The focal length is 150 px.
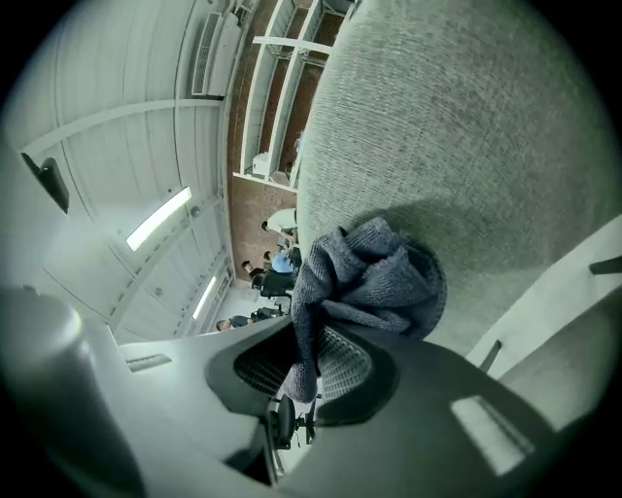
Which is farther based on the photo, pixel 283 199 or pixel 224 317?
pixel 224 317

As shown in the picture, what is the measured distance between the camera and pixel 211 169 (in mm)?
2531

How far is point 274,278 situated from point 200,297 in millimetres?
2672

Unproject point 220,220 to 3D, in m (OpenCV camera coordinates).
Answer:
(-2.309, -0.617, 3.485)

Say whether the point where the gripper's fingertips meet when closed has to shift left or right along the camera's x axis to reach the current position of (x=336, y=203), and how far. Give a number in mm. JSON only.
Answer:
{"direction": "right", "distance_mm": 25}

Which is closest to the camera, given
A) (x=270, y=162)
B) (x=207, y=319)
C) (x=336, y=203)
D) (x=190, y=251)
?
(x=336, y=203)

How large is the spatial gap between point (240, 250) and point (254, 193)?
2130 mm

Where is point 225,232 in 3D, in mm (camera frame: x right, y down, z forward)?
(-2295, -305, 3774)

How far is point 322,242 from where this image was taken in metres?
0.099

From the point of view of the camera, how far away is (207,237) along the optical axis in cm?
327.9

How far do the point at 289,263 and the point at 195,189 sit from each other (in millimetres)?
2343

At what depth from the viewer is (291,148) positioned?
2.254 meters

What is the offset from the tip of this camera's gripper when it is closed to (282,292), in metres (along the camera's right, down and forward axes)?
(-0.372, 0.646, 1.942)

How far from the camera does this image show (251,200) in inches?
121.27

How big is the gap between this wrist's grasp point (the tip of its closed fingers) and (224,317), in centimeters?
571.0

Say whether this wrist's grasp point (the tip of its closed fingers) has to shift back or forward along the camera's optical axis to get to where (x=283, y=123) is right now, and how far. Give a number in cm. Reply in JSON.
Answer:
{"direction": "forward", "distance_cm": 169.6}

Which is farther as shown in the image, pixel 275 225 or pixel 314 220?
pixel 275 225

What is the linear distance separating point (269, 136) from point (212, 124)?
1155mm

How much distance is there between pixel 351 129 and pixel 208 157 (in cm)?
337.8

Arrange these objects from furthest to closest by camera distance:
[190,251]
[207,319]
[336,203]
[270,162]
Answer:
[207,319] > [190,251] > [270,162] > [336,203]

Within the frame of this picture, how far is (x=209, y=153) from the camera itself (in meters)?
2.252

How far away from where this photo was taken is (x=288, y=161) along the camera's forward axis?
95.30 inches

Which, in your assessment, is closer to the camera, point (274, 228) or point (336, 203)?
point (336, 203)

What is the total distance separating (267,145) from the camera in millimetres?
2239

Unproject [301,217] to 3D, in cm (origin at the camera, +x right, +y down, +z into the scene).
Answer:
(-0.5, -2.0, 10.8)

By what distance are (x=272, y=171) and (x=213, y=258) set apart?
3177 millimetres

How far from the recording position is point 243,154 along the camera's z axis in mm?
1852
